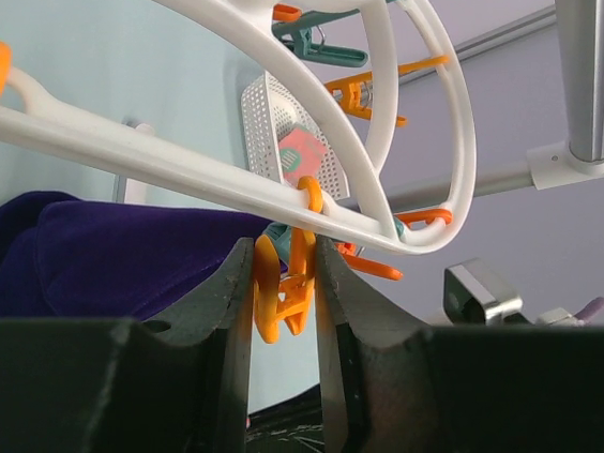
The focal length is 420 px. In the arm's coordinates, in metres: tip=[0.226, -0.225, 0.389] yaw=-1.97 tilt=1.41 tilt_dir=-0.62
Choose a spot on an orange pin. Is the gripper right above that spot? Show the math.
Orange pin: at (268, 308)
Spot straight below the gripper: (277, 246)
Gap right in the image ≈ -0.009 m
Gap up in the image ≈ -0.023 m
Image right, in the arm's axes = (cos(yaw), sin(yaw)) = (cos(-1.97), sin(-1.97)) = (-0.389, -0.921)
Image up, in the arm's axes = (-sin(yaw), cos(yaw)) = (0.921, -0.389)
Move = gap right × image right + gap up × image up = -0.009 × (-0.389, -0.921) + (-0.023) × (0.921, -0.389) = (-0.018, 0.017) m
New position = tip + move = (0.226, -0.225) + (-0.018, 0.017) = (0.208, -0.208) m
Distance to move = √((-0.018)² + 0.017²) = 0.025 m
Lined up (within 0.02 m)? 0.025 ≥ 0.02, so no
